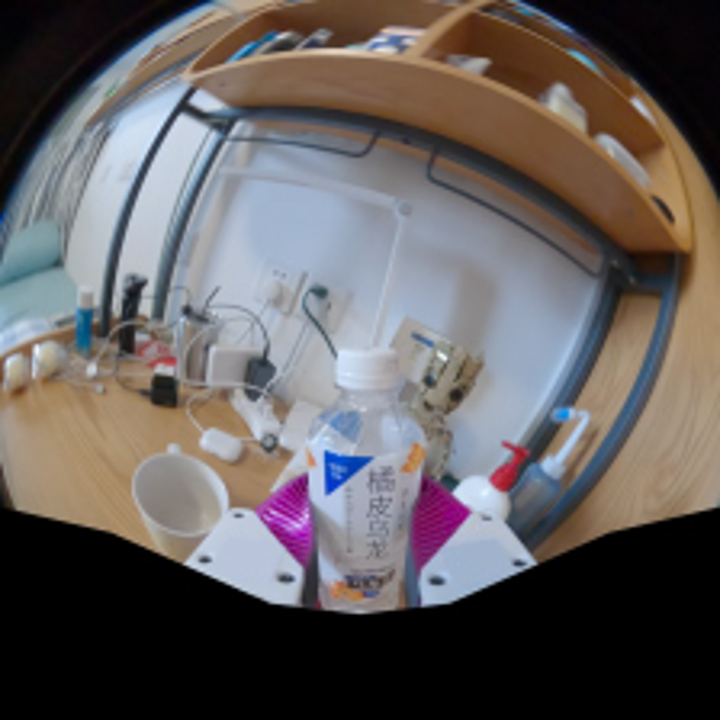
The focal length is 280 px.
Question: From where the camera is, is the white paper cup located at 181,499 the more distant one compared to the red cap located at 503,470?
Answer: no

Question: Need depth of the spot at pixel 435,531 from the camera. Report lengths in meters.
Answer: 0.085

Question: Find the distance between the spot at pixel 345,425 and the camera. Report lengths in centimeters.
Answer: 10.3

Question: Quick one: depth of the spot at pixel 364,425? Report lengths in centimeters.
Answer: 10.2

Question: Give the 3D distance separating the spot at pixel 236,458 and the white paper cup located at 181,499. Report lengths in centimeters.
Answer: 11.8

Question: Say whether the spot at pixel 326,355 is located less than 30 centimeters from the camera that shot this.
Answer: no

